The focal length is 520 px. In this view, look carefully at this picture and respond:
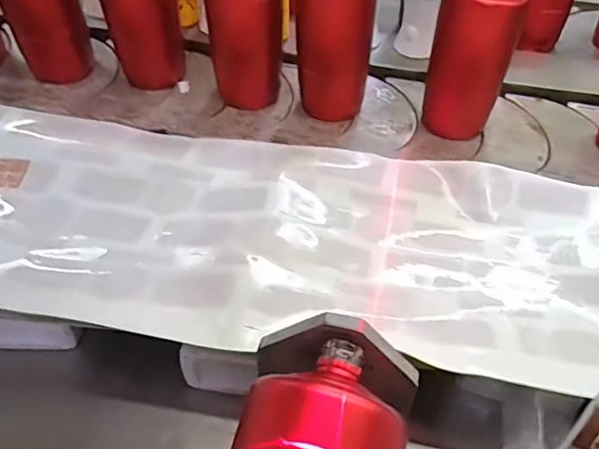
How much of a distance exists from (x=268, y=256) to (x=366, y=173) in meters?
0.135

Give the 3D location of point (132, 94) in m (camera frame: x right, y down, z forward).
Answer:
(-0.204, -0.160, 0.651)

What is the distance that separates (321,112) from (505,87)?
253mm

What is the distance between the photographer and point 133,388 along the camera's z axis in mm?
415

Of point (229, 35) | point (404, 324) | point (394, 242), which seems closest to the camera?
point (404, 324)

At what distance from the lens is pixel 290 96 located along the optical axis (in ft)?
2.124

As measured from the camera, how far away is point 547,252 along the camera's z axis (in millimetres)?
437

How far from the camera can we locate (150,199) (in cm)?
47.2

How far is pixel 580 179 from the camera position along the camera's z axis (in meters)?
0.553

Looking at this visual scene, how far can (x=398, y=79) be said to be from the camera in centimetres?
67.1

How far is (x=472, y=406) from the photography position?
38.4 cm

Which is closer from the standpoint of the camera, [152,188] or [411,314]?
[411,314]

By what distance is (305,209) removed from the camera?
46.0 centimetres

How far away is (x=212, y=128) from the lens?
590 mm

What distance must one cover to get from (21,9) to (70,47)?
0.060m

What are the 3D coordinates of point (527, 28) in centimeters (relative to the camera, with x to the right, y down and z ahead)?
(31.9, -27.4, 70.7)

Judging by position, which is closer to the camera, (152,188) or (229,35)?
(152,188)

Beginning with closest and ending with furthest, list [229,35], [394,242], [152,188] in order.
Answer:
1. [394,242]
2. [152,188]
3. [229,35]

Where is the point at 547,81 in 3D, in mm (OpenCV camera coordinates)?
(324, -187, 662)

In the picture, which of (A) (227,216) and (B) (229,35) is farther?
(B) (229,35)

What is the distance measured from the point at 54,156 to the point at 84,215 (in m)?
0.087

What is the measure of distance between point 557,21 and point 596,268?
0.443 m

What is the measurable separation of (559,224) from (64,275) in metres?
0.417
